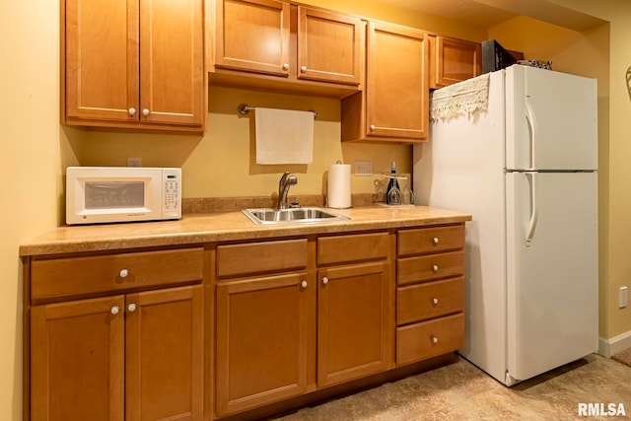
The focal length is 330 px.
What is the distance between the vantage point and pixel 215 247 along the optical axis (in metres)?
1.39

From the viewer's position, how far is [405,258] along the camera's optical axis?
1792 mm

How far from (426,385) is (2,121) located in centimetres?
222

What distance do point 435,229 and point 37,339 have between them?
1.82 meters

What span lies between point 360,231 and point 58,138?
1.43 metres

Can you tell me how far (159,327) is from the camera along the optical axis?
131 cm

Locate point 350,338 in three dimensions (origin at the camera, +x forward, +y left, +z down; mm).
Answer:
(1683, -179, 654)

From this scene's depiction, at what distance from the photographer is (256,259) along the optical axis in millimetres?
1449

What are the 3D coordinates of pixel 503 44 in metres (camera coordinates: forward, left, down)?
(2.70, -1.54, -1.35)

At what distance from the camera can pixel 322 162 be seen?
2320 mm

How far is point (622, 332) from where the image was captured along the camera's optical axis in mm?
2242

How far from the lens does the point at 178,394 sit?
1355 millimetres

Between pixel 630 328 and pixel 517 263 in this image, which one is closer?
pixel 517 263

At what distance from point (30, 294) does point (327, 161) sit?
173 cm

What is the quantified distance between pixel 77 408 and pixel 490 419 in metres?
1.78

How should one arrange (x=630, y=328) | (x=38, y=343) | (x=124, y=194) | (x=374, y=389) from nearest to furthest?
(x=38, y=343), (x=124, y=194), (x=374, y=389), (x=630, y=328)

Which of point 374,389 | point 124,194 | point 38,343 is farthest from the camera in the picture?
point 374,389

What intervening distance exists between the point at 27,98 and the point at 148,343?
1003 mm

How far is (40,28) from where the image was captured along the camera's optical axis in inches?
50.0

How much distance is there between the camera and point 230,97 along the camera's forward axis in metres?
2.04

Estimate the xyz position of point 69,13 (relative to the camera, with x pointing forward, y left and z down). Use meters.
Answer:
(1.42, 1.06, -0.85)

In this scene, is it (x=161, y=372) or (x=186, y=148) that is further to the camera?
(x=186, y=148)

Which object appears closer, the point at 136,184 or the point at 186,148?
the point at 136,184
